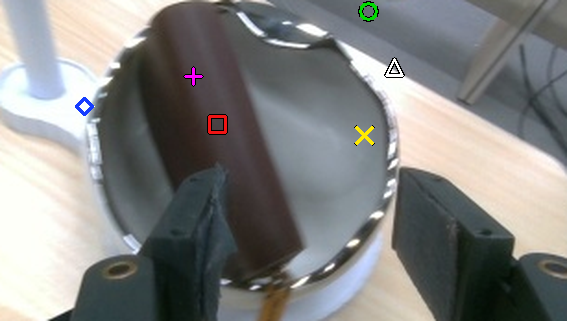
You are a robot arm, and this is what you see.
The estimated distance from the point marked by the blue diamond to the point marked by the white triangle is 152.1 cm.
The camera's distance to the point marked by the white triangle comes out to 162.0 cm.
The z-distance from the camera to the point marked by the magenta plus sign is 13.8 cm.
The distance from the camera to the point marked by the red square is 13.6 cm.
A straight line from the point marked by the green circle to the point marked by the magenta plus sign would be 187.2 cm long.
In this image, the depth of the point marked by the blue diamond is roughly 24.9 cm.
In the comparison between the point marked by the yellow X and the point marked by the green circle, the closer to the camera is the point marked by the yellow X.
